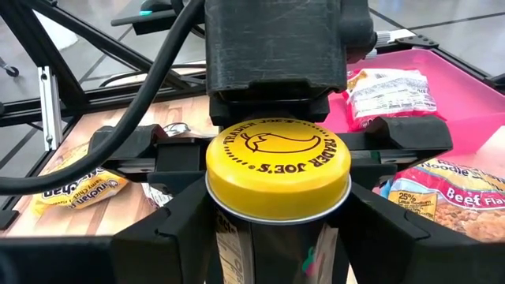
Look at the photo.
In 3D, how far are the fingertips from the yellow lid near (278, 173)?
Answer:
4 centimeters
